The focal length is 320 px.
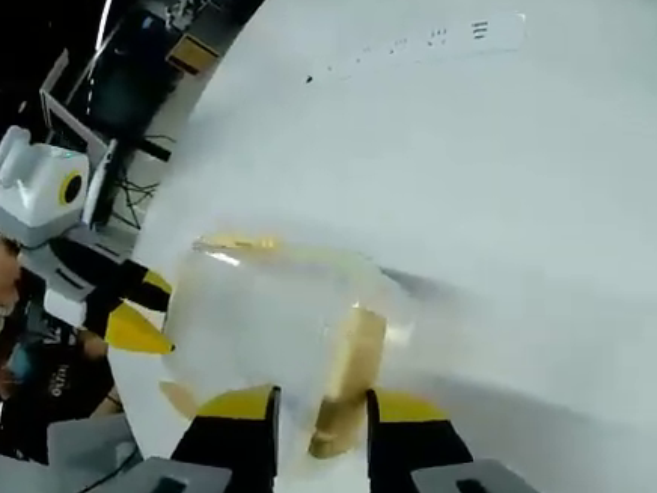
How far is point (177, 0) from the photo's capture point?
12.180ft

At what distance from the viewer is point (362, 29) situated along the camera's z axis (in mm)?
324

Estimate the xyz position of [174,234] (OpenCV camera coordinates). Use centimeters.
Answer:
(-25.9, -2.1, 49.2)

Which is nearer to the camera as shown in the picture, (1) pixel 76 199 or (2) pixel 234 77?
(1) pixel 76 199

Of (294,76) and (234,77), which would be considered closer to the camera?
(294,76)

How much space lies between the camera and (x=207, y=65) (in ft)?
14.421

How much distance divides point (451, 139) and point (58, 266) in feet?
0.965

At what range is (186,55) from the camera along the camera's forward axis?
420.2 cm

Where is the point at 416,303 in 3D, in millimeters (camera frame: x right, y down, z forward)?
(52, 34, 181)

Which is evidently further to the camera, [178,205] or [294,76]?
[178,205]

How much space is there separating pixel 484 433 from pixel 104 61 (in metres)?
6.426

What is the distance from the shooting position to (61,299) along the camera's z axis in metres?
0.152

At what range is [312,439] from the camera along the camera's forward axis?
11.2 centimetres

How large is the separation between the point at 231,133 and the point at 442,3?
14.14 inches

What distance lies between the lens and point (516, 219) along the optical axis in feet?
0.510

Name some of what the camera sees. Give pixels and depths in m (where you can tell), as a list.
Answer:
- container [267,320]
- tabletop [546,186]: 0.147 m

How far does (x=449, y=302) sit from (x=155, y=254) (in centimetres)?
53.4

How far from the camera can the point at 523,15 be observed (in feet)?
0.584
